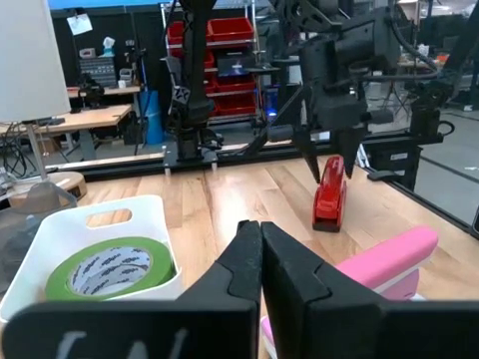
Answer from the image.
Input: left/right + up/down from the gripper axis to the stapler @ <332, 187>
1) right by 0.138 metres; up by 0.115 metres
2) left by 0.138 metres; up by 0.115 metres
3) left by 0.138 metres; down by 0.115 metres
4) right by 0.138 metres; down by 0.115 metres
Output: 4)
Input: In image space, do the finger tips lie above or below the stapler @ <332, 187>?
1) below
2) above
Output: 1)
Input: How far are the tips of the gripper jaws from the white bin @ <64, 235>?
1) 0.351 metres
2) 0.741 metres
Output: 1)
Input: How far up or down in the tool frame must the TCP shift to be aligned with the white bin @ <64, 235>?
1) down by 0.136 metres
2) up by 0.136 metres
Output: 1)
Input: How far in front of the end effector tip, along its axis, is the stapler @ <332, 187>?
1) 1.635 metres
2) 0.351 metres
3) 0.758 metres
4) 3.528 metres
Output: 2)
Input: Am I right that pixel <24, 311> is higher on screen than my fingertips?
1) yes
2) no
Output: 2)
